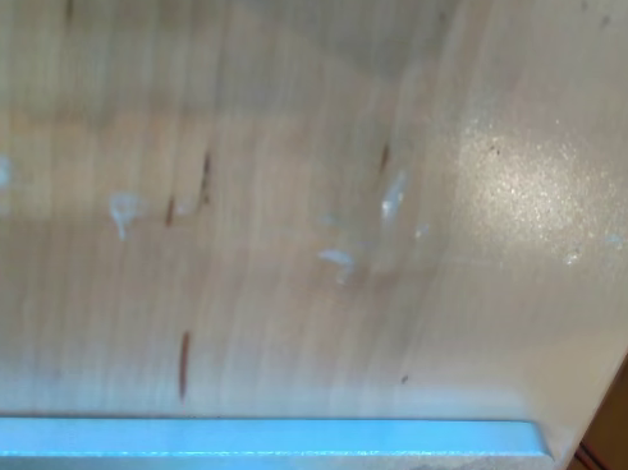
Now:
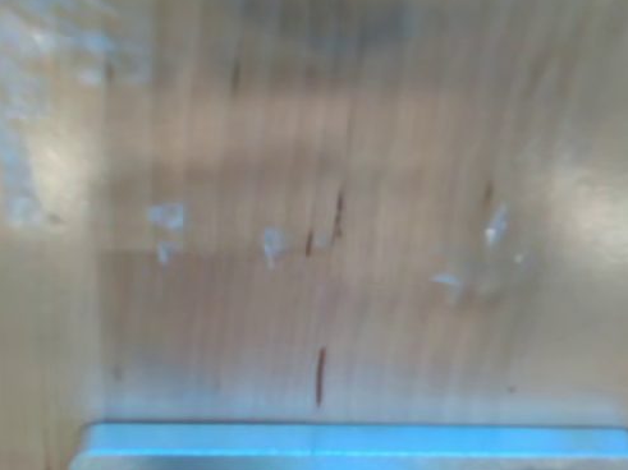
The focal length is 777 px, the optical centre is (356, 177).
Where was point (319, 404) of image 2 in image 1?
[182, 395]
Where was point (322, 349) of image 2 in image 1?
[187, 333]
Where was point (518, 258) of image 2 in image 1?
[417, 235]
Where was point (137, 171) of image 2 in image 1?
out of view
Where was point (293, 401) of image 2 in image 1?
[151, 392]
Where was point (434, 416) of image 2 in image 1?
[317, 408]
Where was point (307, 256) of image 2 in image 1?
[168, 225]
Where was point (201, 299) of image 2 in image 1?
[36, 275]
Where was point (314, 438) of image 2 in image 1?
[177, 434]
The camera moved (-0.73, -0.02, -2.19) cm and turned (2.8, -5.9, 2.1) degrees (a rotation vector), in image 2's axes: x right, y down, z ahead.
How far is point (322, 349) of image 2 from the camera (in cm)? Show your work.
Match in image 1: (187, 333)
Lens distortion: small
Without the rotation = (187, 333) rotated by (-2.8, 5.9, -2.1) degrees = (274, 375)
Disparity in x = 274 - 322 = -48 px
Pixels from centre = 274 - 356 = -82 px
Depth = (focal length * move right - pixels from centre * move ahead) / disparity = (777 * (-0.73) - (-82) * (-2.19)) / (-48) = (-567.21 - 179.58) / (-48) = -746.79 / (-48) = 15.6 cm
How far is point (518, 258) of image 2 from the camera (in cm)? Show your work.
Match in image 1: (417, 235)
Lens distortion: small
Without the rotation = (417, 235) rotated by (-2.8, 5.9, -2.1) degrees = (502, 271)
Disparity in x = 502 - 518 = -16 px
Pixels from centre = 502 - 356 = 146 px
Depth = (focal length * move right - pixels from centre * move ahead) / disparity = (777 * (-0.73) - 146 * (-2.19)) / (-16) = (-567.21 - (-319.74)) / (-16) = -247.47 / (-16) = 15.5 cm
